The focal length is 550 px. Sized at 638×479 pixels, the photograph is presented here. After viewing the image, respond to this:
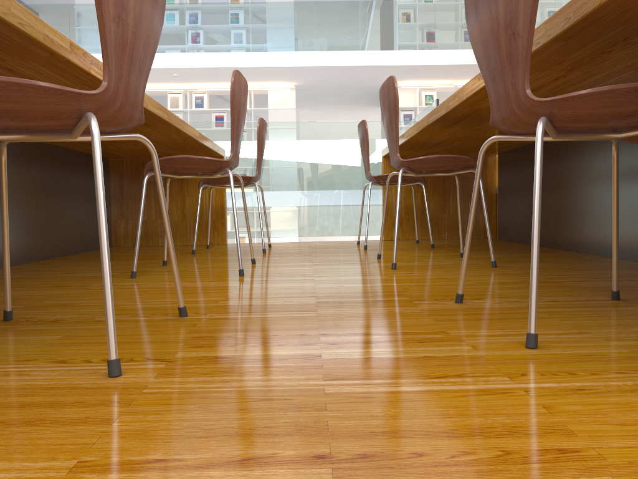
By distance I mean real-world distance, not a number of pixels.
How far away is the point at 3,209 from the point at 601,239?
219 centimetres

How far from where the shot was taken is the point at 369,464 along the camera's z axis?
1.55ft

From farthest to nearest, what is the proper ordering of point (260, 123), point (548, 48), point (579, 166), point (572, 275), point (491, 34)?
1. point (260, 123)
2. point (579, 166)
3. point (572, 275)
4. point (548, 48)
5. point (491, 34)

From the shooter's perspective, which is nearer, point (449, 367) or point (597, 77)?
point (449, 367)

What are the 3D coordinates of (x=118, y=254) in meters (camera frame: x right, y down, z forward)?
(-1.04, 0.08, 2.86)

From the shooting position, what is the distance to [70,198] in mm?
2904

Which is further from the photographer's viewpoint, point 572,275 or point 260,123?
point 260,123

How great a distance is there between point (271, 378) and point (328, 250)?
221 cm

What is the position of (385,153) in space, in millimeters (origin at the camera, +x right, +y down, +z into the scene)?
(426, -550, 3549)

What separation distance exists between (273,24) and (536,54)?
25.1ft

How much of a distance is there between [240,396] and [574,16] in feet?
3.00

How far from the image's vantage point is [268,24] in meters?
8.26

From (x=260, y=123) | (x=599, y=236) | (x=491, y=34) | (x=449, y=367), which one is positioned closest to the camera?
(x=449, y=367)

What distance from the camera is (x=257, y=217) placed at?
12.1 feet

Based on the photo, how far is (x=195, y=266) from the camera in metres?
2.18

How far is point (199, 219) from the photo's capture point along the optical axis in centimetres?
352

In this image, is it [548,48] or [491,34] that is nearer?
[491,34]

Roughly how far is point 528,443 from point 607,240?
2.03 meters

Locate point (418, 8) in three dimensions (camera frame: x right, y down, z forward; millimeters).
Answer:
(1502, -3467, 8297)

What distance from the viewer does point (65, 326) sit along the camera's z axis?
107 cm

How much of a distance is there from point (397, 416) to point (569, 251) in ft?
7.56

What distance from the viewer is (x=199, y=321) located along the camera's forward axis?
3.60 ft

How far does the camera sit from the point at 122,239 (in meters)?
3.52
